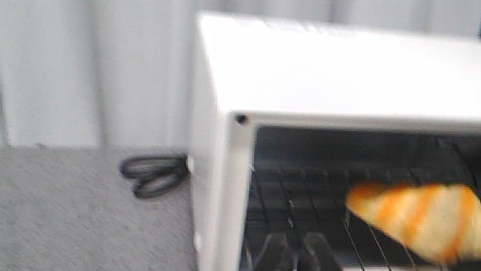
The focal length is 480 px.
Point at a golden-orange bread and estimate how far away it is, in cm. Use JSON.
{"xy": [441, 220], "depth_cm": 37.7}
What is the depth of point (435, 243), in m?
0.377
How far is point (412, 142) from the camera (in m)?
0.588
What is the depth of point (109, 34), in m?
0.561
